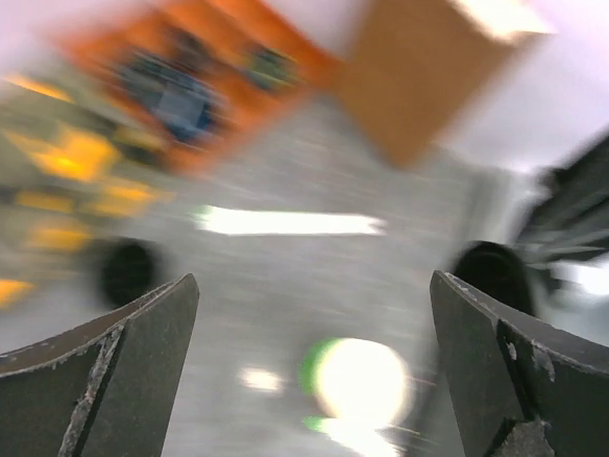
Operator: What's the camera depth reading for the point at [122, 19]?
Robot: 25.0 inches
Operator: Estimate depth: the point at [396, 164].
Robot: 27.5 inches
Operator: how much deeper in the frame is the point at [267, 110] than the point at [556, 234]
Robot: 14.8 inches
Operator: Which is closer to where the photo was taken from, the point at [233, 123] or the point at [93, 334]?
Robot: The point at [93, 334]
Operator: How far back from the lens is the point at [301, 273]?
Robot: 22.3 inches
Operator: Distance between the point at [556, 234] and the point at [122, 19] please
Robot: 26.3 inches
